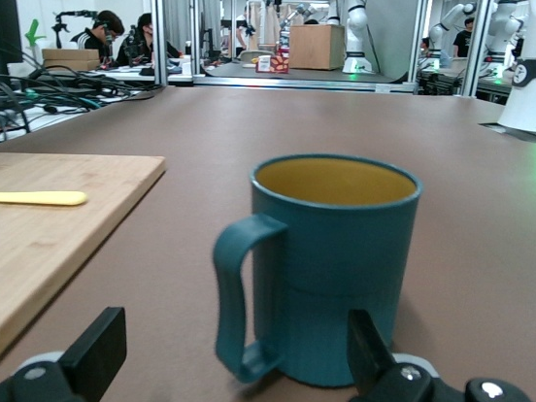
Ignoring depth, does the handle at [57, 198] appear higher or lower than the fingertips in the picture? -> In the picture, the handle at [57, 198] appears higher than the fingertips.
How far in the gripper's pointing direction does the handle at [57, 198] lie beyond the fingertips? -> I'd say 0.171 metres.
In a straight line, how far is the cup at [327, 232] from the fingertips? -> It measures 0.057 metres.
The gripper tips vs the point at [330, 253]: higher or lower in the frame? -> The gripper tips are lower in the frame.
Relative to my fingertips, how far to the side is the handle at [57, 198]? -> Roughly 0.172 metres to the left.
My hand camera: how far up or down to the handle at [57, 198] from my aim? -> It's 0.025 metres up.
